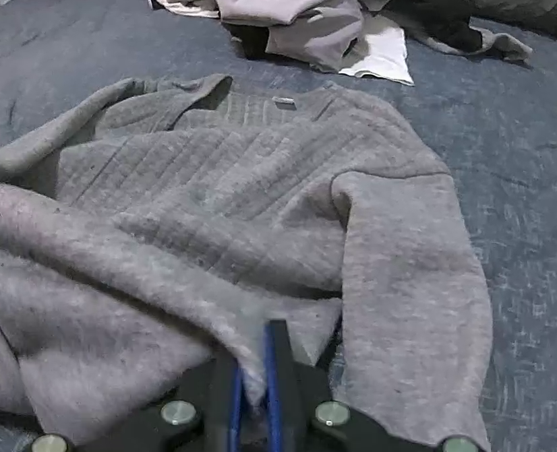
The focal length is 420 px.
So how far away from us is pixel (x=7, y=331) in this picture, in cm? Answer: 15 centimeters
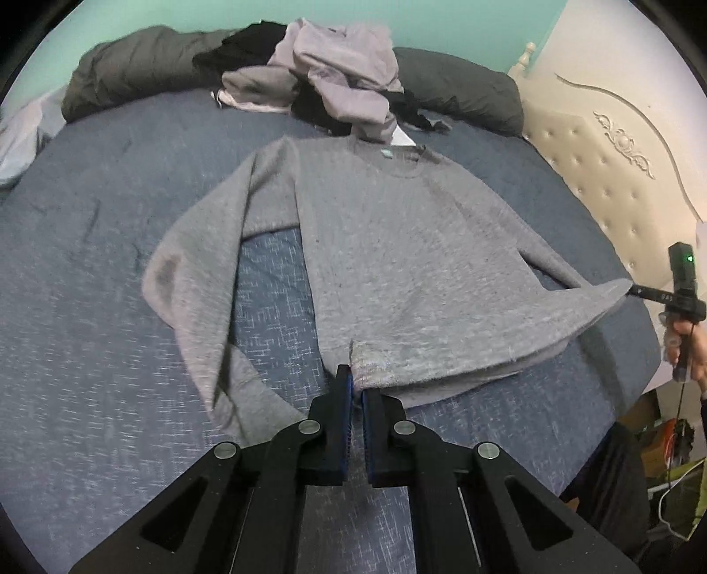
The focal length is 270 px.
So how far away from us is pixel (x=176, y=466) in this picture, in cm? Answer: 17 centimeters
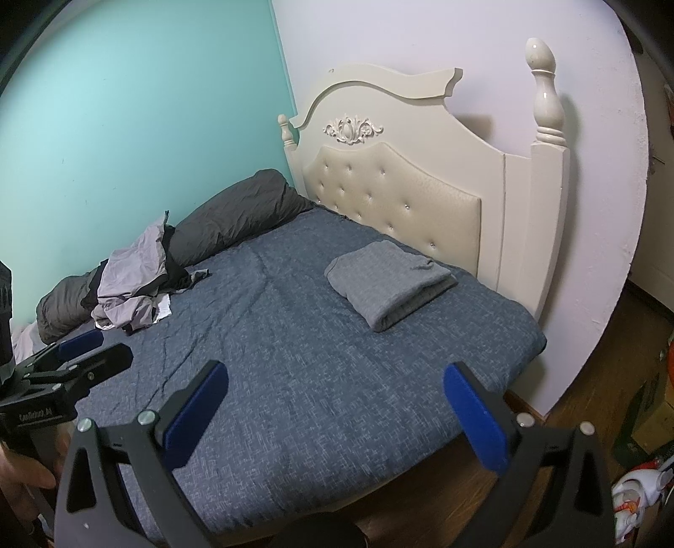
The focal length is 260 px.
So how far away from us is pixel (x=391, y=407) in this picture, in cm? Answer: 40 centimeters
